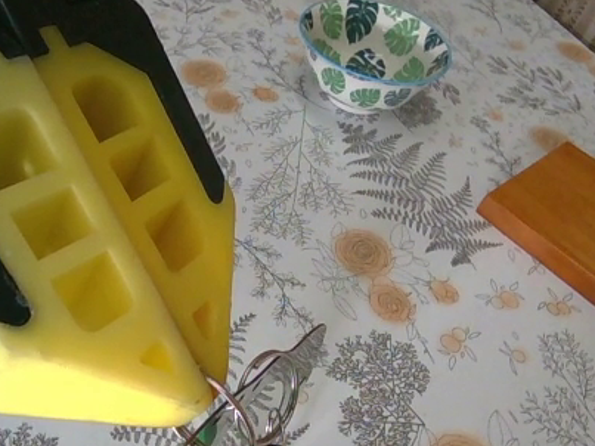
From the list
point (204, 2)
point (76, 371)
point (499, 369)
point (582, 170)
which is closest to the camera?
point (76, 371)

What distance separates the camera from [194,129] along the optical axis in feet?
0.341

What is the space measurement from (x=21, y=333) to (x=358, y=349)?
0.909 feet

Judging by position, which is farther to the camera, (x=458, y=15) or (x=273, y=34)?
(x=458, y=15)

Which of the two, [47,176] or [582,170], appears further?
[582,170]

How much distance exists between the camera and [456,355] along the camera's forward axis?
34.7 cm

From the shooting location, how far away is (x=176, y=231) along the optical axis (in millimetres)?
101

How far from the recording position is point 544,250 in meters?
0.409

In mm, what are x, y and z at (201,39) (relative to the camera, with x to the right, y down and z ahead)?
(-88, -166, 527)

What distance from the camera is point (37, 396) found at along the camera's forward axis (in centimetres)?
8.4

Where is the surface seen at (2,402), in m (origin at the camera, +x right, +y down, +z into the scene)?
(-0.047, 0.029, 0.087)

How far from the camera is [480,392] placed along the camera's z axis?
13.09 inches

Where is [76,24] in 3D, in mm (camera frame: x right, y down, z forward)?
(-36, -32, 92)

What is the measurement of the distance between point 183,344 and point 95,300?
0.052 feet

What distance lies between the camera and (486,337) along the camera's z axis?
1.183 ft

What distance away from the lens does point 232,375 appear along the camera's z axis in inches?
12.05

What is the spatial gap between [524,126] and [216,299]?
491mm

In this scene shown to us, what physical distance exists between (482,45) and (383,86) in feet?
0.778

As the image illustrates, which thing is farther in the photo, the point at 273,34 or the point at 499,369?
the point at 273,34

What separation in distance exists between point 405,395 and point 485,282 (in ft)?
0.364

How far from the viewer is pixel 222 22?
21.79 inches

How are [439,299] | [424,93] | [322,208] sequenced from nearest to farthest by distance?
[439,299] < [322,208] < [424,93]

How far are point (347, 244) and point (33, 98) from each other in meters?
0.318
